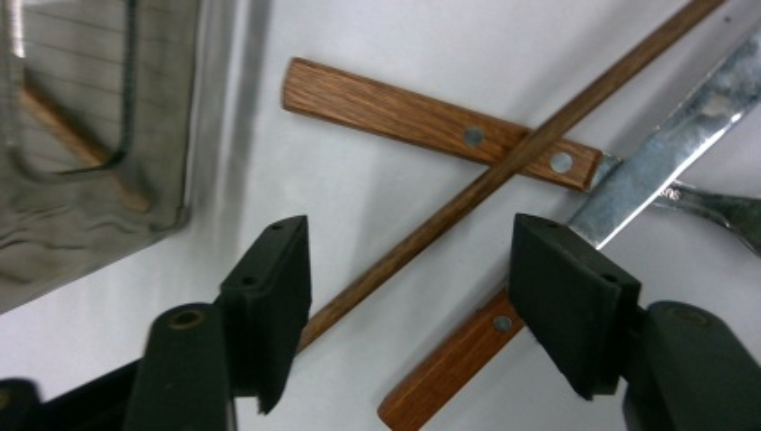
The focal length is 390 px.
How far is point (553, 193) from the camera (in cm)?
12.5
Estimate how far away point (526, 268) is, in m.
0.092
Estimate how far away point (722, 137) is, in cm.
10.8
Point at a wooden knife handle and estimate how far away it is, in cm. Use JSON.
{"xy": [420, 394], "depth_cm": 14.2}
